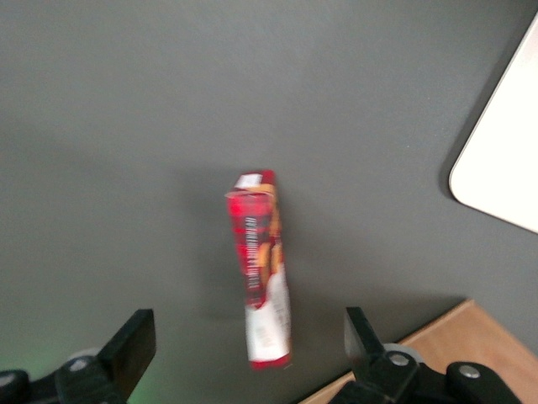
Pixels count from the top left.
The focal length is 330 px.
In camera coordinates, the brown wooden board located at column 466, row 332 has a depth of 0.419 meters.
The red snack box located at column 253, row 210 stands 0.107 meters high.
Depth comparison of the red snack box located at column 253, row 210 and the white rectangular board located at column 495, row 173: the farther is the white rectangular board.
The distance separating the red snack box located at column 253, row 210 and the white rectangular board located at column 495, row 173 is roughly 0.315 meters.
